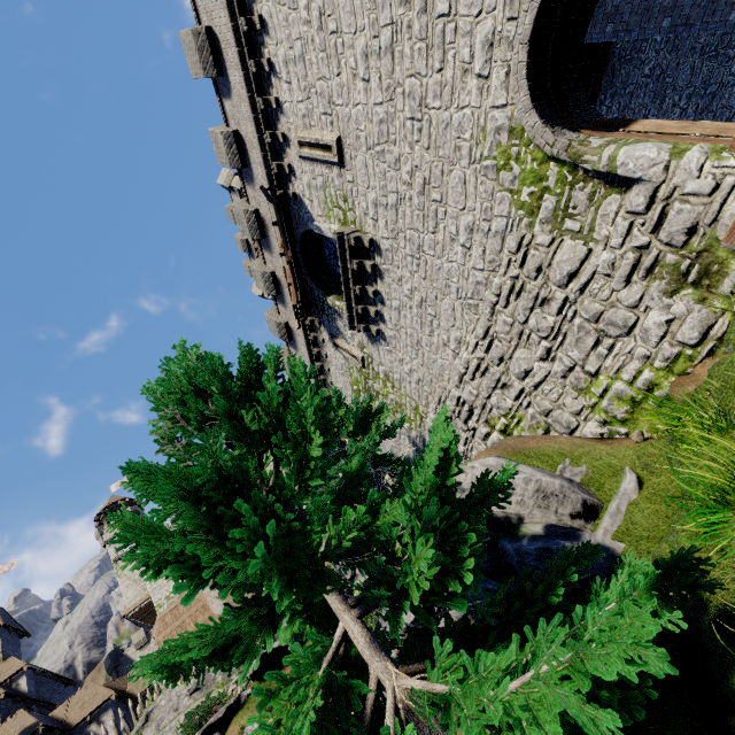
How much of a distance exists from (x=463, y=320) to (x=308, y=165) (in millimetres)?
7803

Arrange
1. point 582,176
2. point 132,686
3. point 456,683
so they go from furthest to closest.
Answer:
point 132,686, point 582,176, point 456,683

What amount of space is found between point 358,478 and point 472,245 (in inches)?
281

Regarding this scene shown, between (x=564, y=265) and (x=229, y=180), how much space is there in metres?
29.6

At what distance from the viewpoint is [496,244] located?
8875mm

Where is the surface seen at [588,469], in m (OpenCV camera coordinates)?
(4.21, 1.93, 6.99)

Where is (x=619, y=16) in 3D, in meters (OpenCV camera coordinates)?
(7.48, -10.41, 10.91)

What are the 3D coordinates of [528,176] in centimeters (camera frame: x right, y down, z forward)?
(333, -394, 757)

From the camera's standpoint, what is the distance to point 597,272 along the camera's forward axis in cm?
716

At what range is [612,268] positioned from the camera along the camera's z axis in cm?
691

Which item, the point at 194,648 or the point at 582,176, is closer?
the point at 194,648

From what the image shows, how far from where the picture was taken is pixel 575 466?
713 cm

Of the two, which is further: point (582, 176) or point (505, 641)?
point (582, 176)

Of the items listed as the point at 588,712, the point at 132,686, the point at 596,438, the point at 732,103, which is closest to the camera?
the point at 588,712

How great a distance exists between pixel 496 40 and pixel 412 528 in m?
8.60

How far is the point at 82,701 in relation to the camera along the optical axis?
28250 millimetres

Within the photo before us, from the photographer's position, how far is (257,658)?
9.94 feet

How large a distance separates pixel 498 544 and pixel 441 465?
4.20m

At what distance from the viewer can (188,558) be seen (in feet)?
9.91

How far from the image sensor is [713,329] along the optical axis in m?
5.86

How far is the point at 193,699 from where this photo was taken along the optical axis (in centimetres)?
2120

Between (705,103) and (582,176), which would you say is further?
(705,103)

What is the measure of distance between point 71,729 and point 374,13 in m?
43.8
